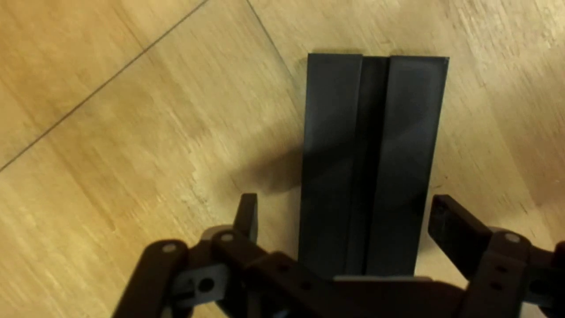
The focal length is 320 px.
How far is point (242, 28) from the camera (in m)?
0.164
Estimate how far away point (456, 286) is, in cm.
9.2
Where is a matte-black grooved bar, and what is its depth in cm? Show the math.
Position in the image: (331, 132)
Edges: (302, 163), (430, 170)
Span in the image = √((430 - 302)² + (170 - 163)²) = 128 px
True span ≈ 6.1 cm
Depth = focal length × true span / span in the image = 320 × 6.1 / 128 = 15.2 cm
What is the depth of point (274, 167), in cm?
18.3
